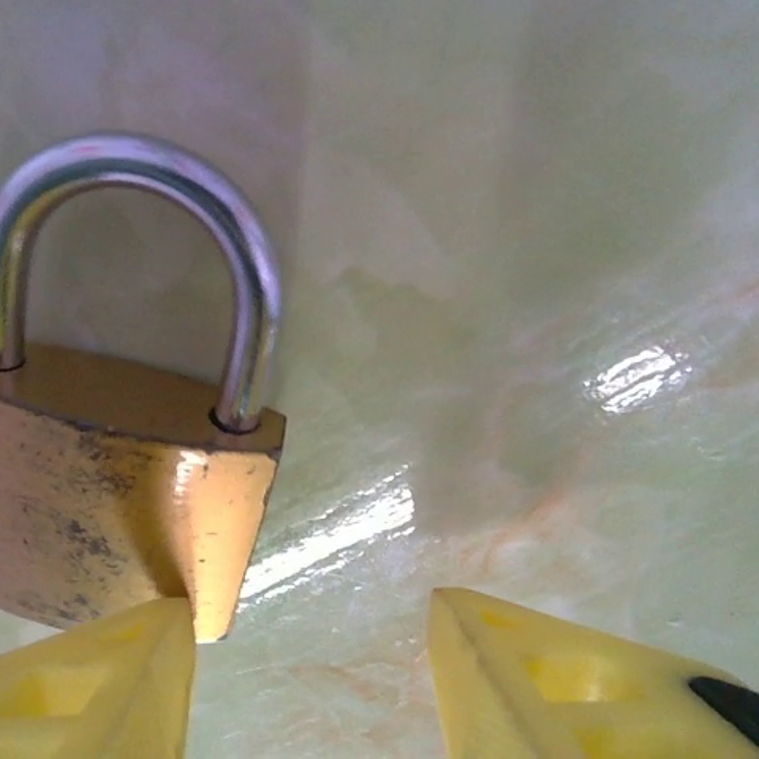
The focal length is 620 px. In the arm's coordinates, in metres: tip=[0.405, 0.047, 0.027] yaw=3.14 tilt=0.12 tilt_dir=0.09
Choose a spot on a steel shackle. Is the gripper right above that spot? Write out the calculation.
Steel shackle: pixel (128, 165)
Going straight down, the gripper lands at: (318, 557)
Gap right in the image ≈ -0.020 m
Gap up in the image ≈ 0.065 m
Image right, in the arm's axes = (cos(yaw), sin(yaw)) = (cos(3.14), sin(3.14)) = (-1.000, 0.002)
Image up, in the arm's axes = (-sin(yaw), cos(yaw)) = (-0.002, -1.000)
Move = gap right × image right + gap up × image up = -0.020 × (-1.000, 0.002) + 0.065 × (-0.002, -1.000) = (0.020, -0.065) m
New position = tip + move = (0.405, 0.047) + (0.020, -0.065) = (0.425, -0.018) m
Length of the move = √(0.020² + (-0.065)²) = 0.068 m
Lined up (within 0.02 m)? 0.068 ≥ 0.02, so no
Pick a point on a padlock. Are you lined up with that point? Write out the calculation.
Padlock: pixel (81, 489)
Going straight down, the gripper lands at: (318, 557)
Gap right in the image ≈ -0.030 m
Gap up in the image ≈ 0.025 m
Image right, in the arm's axes = (cos(yaw), sin(yaw)) = (cos(3.14), sin(3.14)) = (-1.000, 0.002)
Image up, in the arm's axes = (-sin(yaw), cos(yaw)) = (-0.002, -1.000)
Move = gap right × image right + gap up × image up = -0.030 × (-1.000, 0.002) + 0.025 × (-0.002, -1.000) = (0.030, -0.025) m
New position = tip + move = (0.405, 0.047) + (0.030, -0.025) = (0.435, 0.022) m
Length of the move = √(0.030² + (-0.025)²) = 0.039 m
Lined up (within 0.02 m)? 0.039 ≥ 0.02, so no
